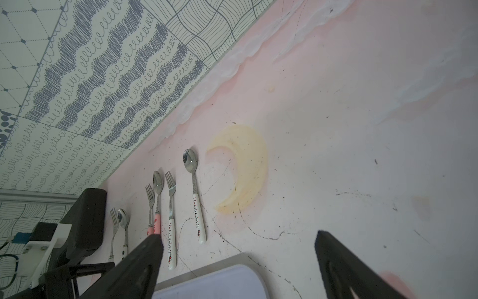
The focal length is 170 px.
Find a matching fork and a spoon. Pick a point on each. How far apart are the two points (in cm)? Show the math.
Matching fork: pixel (171, 184), depth ~ 38.8 cm
Spoon: pixel (190, 159), depth ~ 35.5 cm
Offset across the image ~ 7.6 cm
Depth offset = 38.8 - 35.5 = 3.3 cm
Total distance = sqrt(offset across the image**2 + depth offset**2) = sqrt(7.6**2 + 3.3**2) = 8.3 cm
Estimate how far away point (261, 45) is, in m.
0.35
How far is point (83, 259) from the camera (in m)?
0.53
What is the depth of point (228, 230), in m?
0.26
